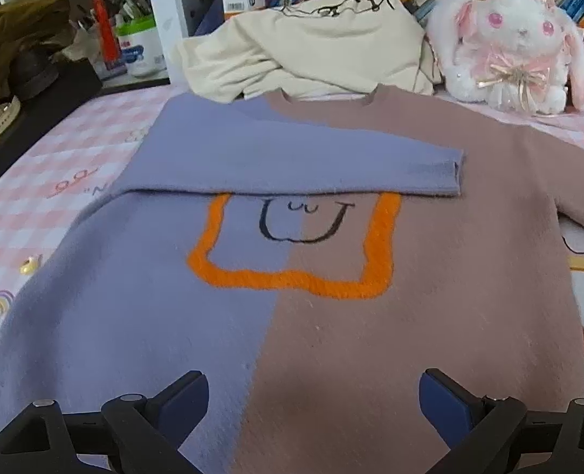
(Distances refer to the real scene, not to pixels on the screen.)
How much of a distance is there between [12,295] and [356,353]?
27.9cm

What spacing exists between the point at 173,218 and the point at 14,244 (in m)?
0.183

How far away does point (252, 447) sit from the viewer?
0.547 feet

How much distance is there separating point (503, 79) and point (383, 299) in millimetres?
345

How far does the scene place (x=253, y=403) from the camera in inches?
7.26

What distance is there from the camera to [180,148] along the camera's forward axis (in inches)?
14.62

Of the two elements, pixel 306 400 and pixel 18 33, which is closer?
pixel 306 400

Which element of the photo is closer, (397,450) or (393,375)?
(397,450)

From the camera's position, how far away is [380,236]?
0.267 m

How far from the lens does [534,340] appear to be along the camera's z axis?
0.630 feet

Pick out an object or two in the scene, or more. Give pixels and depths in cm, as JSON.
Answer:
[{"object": "white plush rabbit", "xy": [514, 48], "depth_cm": 37.2}, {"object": "cream garment", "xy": [314, 53], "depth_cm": 47.7}, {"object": "sweater", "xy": [314, 252], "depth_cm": 26.2}]

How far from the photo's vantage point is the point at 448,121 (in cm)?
37.2

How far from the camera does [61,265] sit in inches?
10.56

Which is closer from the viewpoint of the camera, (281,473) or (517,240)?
(281,473)

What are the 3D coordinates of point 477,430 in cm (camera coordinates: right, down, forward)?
(4.0, 4.2, 7.4)

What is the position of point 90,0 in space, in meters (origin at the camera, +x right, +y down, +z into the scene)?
(-0.424, -0.504, 0.662)

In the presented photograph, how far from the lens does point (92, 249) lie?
11.28 inches

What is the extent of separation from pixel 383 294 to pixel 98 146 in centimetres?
39.8
